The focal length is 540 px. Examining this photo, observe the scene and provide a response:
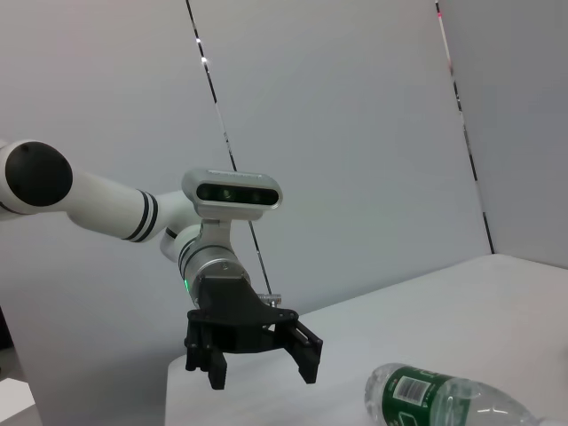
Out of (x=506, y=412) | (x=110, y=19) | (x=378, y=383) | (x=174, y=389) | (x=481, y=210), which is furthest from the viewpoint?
(x=481, y=210)

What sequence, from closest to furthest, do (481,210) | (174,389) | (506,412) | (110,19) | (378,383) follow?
(506,412) < (378,383) < (174,389) < (110,19) < (481,210)

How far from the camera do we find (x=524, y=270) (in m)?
0.835

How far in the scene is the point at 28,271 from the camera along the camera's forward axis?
33.02 inches

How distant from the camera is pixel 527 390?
505mm

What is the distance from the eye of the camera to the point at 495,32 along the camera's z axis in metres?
0.778

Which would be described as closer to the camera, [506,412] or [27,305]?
[506,412]

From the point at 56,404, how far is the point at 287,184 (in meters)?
0.513

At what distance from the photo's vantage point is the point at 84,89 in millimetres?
830

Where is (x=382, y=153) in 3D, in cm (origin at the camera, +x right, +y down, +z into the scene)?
(15.7, -10.2, 90.8)

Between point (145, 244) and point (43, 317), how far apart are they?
19.2 cm

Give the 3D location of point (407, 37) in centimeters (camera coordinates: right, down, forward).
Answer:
(19.3, -29.0, 89.0)

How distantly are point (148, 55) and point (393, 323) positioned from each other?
1.795 ft

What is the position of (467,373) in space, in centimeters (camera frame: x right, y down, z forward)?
(18.5, 16.6, 56.6)

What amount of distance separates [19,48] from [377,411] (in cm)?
72.3

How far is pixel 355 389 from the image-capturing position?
59.5 cm

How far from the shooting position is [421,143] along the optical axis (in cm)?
91.4

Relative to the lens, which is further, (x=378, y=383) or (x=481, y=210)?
(x=481, y=210)

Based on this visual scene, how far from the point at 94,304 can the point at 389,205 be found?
51.0cm

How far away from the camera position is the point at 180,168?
0.864m

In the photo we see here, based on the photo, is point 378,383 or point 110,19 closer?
point 378,383

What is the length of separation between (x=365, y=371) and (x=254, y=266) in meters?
0.322

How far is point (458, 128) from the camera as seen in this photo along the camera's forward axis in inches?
36.23
